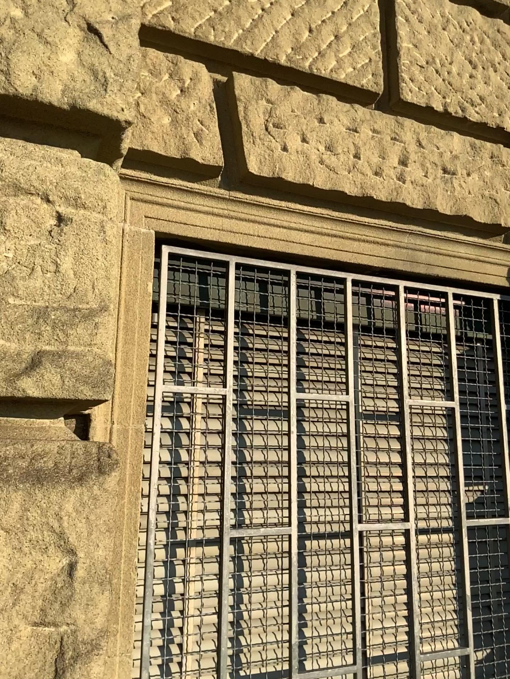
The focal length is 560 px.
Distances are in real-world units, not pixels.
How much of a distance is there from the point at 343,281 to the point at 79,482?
1.13m

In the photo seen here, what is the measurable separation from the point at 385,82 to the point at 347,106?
0.23 metres

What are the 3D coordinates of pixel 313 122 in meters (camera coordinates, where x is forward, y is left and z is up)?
(1.64, -0.17, 0.61)

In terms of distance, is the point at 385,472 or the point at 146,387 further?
the point at 385,472

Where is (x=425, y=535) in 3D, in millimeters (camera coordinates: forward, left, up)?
(1814, -552, -657)

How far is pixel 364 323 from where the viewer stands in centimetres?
184

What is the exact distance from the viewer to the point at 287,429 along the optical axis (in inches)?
62.9

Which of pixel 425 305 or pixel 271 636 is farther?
pixel 425 305

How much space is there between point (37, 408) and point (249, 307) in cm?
79

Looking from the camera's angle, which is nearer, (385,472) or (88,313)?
(88,313)

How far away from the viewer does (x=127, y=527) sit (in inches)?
51.6

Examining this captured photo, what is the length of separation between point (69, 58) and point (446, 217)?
1264mm

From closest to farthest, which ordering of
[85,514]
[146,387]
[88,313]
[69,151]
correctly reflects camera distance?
[85,514] → [88,313] → [69,151] → [146,387]

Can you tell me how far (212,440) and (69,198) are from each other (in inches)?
33.2

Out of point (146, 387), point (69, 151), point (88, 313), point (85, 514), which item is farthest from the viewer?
point (146, 387)

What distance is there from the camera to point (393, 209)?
1.75 meters

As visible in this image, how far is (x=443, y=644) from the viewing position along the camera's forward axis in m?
1.78

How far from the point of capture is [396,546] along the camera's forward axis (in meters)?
1.77

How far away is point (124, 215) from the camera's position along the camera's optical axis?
142 cm

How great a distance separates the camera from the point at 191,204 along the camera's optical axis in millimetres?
1514

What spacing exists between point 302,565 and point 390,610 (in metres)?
0.38

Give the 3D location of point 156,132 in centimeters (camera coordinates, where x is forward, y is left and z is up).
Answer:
(113, 20, 40)

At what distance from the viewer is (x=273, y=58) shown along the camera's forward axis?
164 centimetres
